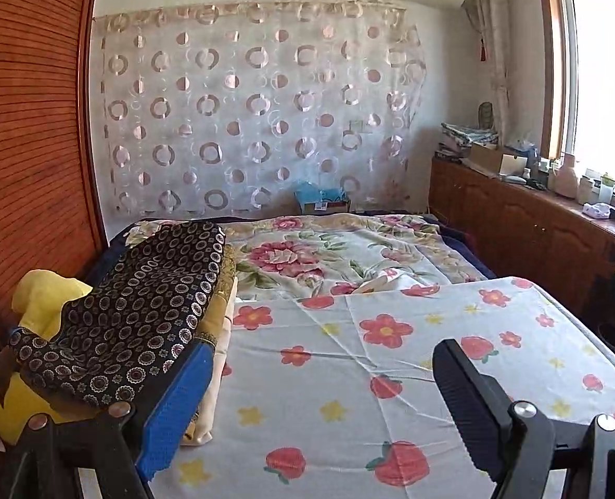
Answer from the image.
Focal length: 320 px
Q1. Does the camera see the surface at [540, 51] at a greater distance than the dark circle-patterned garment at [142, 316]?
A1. yes

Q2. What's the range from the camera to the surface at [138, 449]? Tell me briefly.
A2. About 0.06 metres from the camera.

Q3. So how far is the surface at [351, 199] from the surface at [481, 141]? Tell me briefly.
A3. About 0.99 metres, straight-line.

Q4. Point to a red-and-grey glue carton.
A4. I don't see a red-and-grey glue carton.

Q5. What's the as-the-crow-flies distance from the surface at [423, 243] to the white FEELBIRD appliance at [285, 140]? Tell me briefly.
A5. This photo doesn't show any white FEELBIRD appliance.

